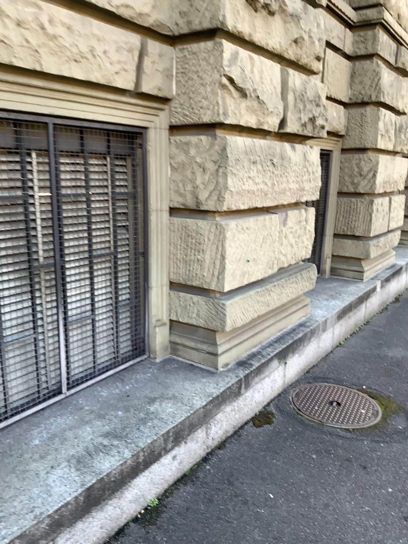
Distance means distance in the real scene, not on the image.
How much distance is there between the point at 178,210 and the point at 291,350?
1.65 m

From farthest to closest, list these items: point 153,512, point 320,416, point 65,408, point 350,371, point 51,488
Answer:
1. point 350,371
2. point 320,416
3. point 65,408
4. point 153,512
5. point 51,488

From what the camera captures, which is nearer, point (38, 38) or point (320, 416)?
point (38, 38)

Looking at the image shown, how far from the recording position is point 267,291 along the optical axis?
3.34 meters

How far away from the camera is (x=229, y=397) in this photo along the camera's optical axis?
113 inches

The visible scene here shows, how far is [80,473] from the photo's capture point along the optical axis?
1.92 m

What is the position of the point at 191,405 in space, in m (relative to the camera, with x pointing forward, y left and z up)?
(2.53, 0.07, -0.78)

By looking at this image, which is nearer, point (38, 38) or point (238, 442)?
point (38, 38)

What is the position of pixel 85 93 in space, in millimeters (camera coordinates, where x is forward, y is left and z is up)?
(2307, 605, 883)

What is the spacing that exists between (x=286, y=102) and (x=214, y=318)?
1.66 meters

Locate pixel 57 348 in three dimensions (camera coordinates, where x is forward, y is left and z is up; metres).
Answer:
(2.61, 0.84, -0.48)

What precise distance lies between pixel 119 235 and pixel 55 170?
1.99ft

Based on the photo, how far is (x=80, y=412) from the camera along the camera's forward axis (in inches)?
94.3

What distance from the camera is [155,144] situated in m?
2.79

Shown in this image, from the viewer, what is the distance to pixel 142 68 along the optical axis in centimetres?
255

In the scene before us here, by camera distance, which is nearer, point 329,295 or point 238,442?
point 238,442

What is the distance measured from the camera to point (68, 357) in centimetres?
268

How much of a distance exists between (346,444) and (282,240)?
1.53 meters

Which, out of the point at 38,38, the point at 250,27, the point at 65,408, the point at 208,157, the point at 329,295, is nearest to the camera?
the point at 38,38

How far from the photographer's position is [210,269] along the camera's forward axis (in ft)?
9.28

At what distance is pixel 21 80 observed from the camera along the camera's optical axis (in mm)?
2027

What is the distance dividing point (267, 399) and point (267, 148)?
1.78m

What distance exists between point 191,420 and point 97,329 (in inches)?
33.3
